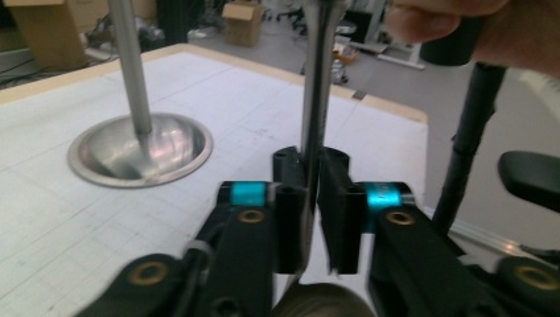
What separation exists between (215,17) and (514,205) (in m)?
3.261

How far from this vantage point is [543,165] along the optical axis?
291 millimetres

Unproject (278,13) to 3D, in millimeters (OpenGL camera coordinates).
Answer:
(-31, 1939, -3828)

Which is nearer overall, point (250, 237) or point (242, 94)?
point (250, 237)

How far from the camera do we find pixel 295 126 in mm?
408

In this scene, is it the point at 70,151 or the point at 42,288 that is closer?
the point at 42,288

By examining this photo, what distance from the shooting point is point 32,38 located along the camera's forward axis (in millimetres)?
1720

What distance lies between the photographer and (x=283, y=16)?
12.427 ft

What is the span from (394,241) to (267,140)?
0.311 meters

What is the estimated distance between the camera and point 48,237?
218 millimetres

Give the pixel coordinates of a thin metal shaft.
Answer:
(317, 99)

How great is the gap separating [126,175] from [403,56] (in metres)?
3.546

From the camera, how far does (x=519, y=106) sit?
2563mm

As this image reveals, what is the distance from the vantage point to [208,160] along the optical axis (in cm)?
31.9

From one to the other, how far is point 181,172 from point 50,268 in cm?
12.8

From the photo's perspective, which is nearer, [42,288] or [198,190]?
[42,288]

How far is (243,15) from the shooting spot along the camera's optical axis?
2.699 m

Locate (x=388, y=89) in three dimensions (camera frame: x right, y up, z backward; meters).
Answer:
(0.911, 0.582, -2.397)
